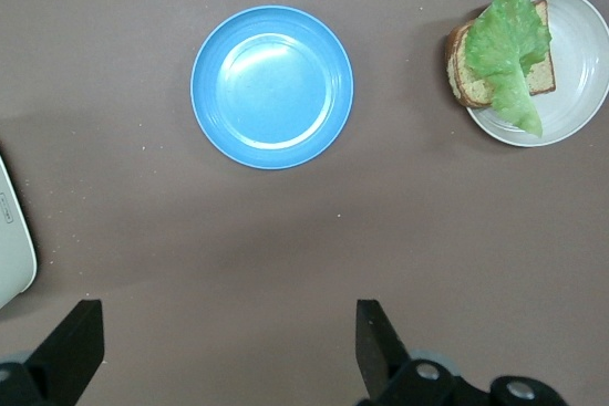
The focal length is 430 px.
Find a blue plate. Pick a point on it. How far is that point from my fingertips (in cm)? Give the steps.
Where the fingertips would meet: pixel (231, 308), depth: about 16.4 cm
Blue plate: pixel (272, 75), depth: about 53.4 cm
Forward = object depth - fingertip depth = 53.4 - 16.4 = 37.0 cm
Right of the fingertips: about 2.9 cm
Down from the fingertips: about -15.0 cm
Total distance = sqrt(forward^2 + right^2 + down^2) = sqrt(37.0^2 + 2.9^2 + (-15.0)^2) = 40.0 cm
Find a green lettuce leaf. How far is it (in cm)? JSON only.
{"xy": [509, 37], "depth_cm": 48.2}
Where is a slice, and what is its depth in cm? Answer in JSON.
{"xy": [472, 92], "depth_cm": 50.5}
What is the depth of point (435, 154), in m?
0.562
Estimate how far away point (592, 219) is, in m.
0.578
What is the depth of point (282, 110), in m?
0.540
